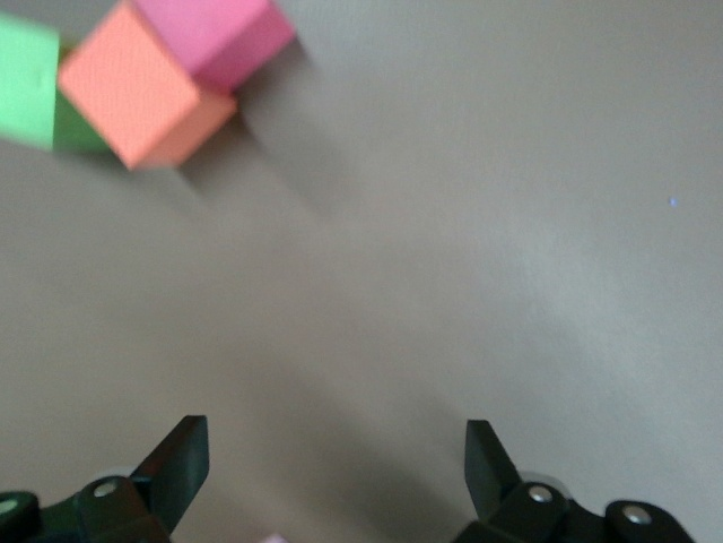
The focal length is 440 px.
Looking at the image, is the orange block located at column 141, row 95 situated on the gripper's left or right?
left

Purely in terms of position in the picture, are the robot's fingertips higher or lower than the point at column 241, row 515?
higher

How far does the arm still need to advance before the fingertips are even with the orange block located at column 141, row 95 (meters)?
around 0.088 m

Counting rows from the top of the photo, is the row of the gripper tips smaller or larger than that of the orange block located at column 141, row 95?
larger

